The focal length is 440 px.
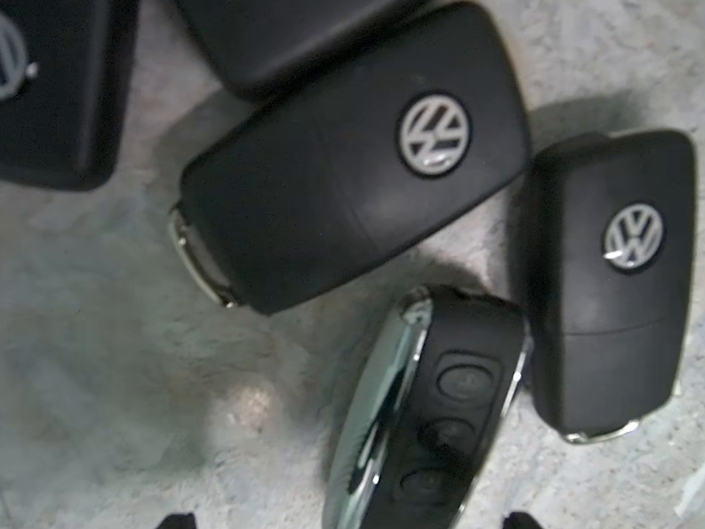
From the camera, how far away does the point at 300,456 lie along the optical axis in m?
0.113

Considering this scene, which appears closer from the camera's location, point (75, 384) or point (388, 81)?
point (388, 81)

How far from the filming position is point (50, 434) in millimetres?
102

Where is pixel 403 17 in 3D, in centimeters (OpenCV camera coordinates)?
(0.9, -4.0, 7.9)

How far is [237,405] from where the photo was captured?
107 mm

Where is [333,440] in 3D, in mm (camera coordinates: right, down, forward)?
(-5, 43, 113)

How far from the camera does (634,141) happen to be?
0.289 ft

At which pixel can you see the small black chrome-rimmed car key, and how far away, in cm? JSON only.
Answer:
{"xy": [429, 428], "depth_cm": 9.2}

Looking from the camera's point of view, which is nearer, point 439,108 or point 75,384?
point 439,108

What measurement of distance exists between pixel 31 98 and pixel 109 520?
9.6 cm

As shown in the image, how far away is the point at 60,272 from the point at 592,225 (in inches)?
4.35

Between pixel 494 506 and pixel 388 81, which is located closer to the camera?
pixel 388 81

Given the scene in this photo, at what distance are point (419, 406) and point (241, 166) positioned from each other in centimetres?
5.6

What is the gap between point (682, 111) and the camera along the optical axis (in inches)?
4.03

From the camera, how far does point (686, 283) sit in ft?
0.314

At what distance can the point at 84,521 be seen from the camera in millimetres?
110

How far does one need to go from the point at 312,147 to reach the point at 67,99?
0.039m

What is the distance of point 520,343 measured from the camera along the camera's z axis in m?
0.093
